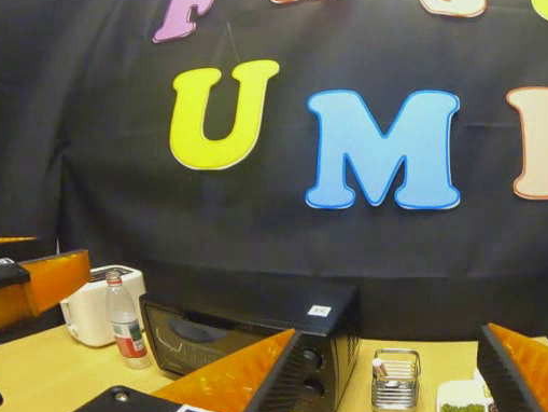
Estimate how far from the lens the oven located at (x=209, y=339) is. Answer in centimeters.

48.0

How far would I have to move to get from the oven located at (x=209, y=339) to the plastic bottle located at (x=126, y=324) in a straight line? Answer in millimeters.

199

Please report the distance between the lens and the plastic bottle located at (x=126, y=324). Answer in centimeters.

56.4

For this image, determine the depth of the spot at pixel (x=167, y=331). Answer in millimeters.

520

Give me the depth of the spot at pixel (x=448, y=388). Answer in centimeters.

43.0

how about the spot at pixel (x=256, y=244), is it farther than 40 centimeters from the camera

Yes

